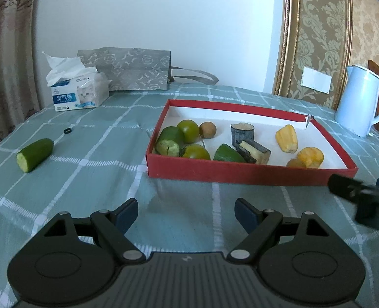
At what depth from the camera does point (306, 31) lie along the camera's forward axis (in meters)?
0.527

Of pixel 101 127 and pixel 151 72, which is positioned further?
pixel 151 72

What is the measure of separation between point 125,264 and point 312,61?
0.905m

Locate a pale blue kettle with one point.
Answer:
[360, 100]

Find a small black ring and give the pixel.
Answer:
(68, 131)

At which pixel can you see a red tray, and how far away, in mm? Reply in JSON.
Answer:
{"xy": [250, 174], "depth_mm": 198}

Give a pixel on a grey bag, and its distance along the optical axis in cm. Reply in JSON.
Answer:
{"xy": [133, 68], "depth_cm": 47.2}

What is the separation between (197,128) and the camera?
0.265 m

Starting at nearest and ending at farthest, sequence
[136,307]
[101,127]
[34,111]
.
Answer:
[136,307], [101,127], [34,111]

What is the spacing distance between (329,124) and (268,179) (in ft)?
1.425

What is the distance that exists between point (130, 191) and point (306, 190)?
0.727 ft

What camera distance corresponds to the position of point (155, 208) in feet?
0.577

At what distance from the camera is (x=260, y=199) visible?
7.61 inches

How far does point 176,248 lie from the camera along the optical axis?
0.140 m

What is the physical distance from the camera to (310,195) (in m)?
0.199

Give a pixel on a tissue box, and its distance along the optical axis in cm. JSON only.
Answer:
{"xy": [77, 91], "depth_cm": 35.7}

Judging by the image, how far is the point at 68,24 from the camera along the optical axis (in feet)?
1.968

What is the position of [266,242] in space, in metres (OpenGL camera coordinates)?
(0.034, -0.038, -0.068)

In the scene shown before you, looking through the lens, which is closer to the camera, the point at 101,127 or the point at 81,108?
the point at 101,127

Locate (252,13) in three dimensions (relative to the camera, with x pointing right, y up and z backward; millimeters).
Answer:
(276, 615, -589)

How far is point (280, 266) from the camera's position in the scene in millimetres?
48

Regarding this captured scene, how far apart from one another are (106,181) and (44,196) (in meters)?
0.085
